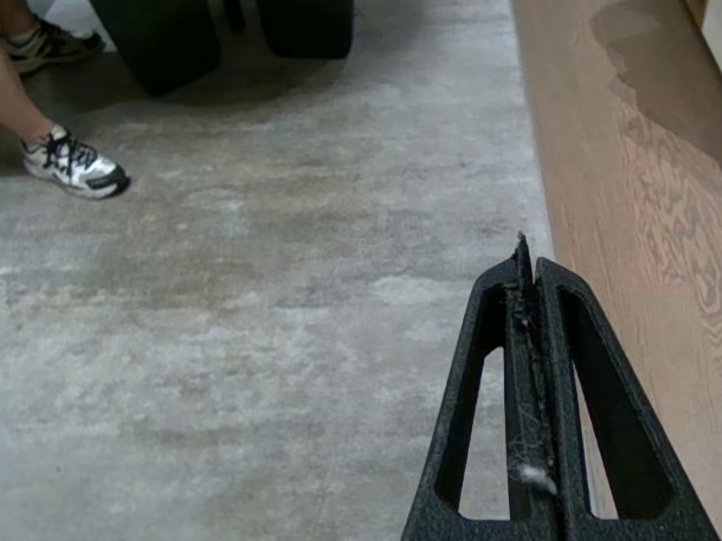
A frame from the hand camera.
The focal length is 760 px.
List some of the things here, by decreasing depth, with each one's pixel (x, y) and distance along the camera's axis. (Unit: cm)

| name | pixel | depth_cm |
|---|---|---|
| white sneaker | [47, 44] | 211.2 |
| white sneaker | [62, 159] | 174.3 |

